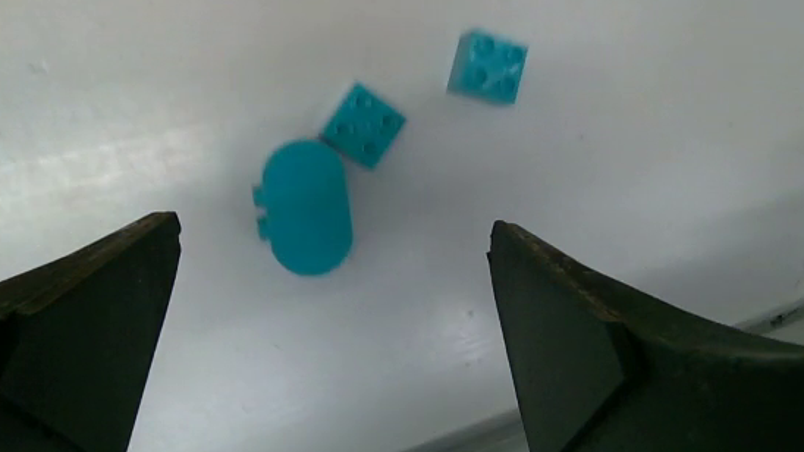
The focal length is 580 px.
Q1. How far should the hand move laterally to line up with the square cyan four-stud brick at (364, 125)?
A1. right by 10 mm

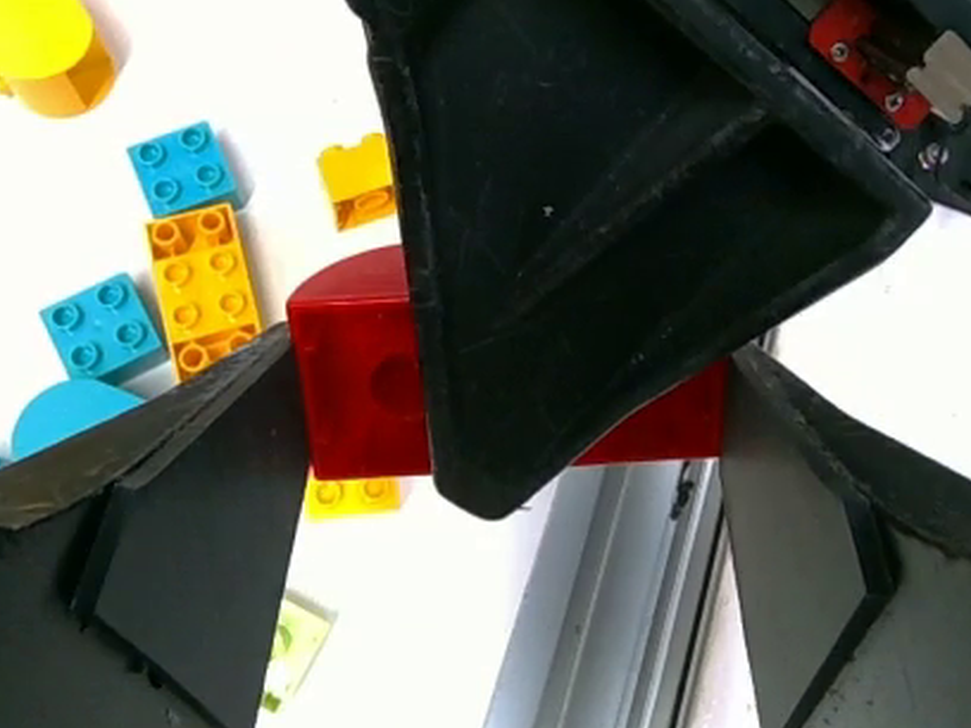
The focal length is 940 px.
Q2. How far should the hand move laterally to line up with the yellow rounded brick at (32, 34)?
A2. left by 186 mm

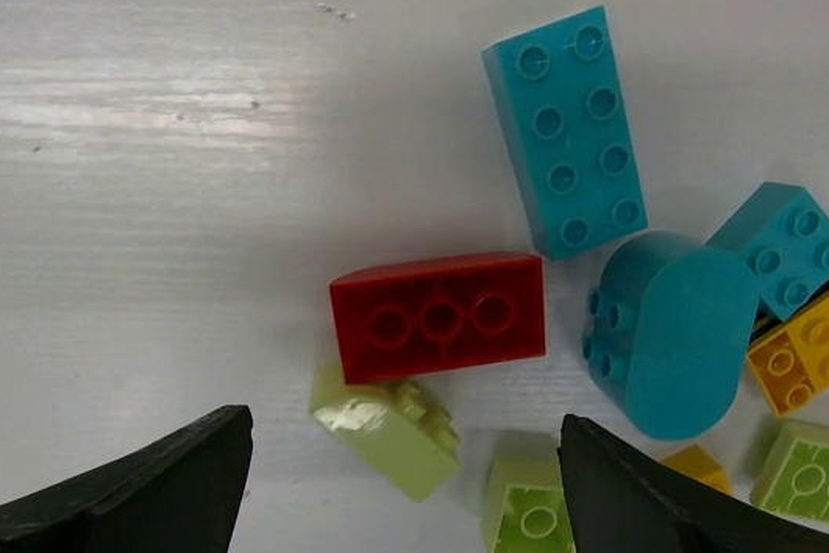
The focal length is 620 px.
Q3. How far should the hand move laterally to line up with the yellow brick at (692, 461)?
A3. right by 106 mm

